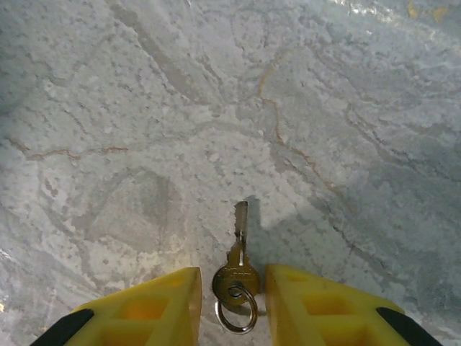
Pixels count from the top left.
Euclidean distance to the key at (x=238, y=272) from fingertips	4 millimetres
